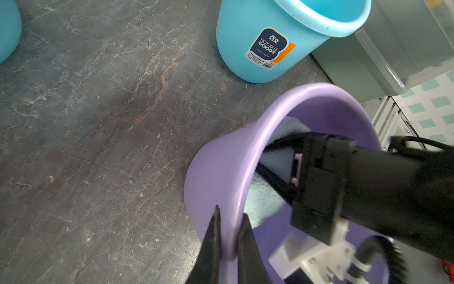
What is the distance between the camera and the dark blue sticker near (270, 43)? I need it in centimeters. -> Approx. 22.9 centimeters.
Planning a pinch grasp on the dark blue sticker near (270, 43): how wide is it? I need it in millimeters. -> Approx. 38 millimeters.
